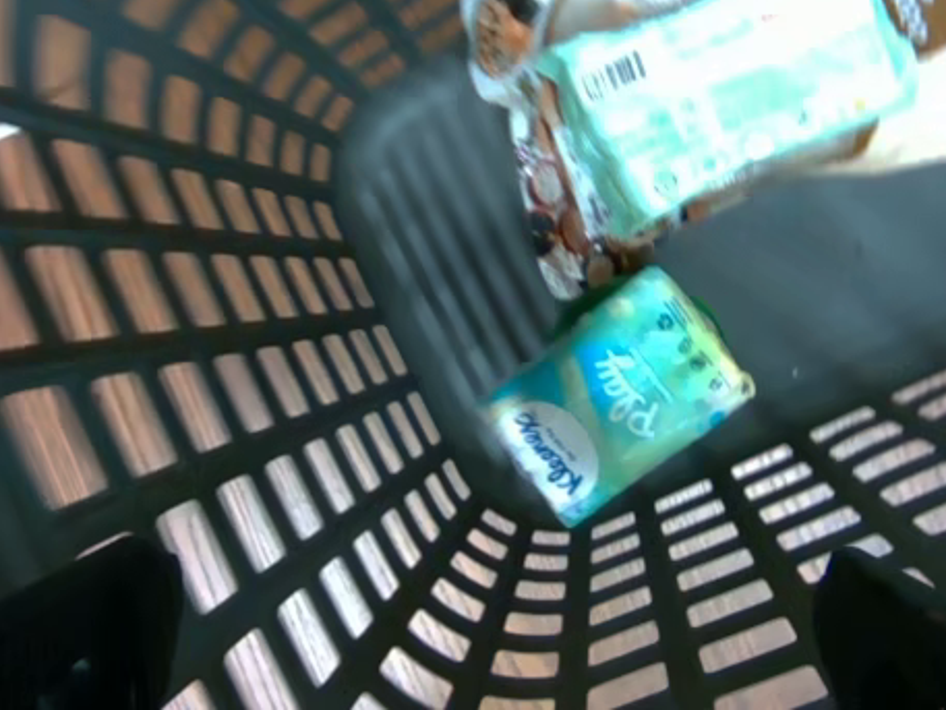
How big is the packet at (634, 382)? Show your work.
True size ≈ 7.6 cm
Opposite edges: (524, 471), (711, 321)
Apparent size = √((711 - 524)² + (471 - 321)²) = 240 px
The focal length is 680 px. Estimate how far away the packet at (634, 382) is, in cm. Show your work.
Distance = focal length · true size / apparent size = 680 · 7.6 / 240 = 21.5 cm
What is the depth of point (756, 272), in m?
0.308
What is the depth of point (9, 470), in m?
0.127
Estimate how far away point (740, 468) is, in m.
0.291
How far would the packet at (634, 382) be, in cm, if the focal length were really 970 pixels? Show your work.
Distance = focal length · true size / apparent size = 970 · 7.6 / 240 = 30.7 cm
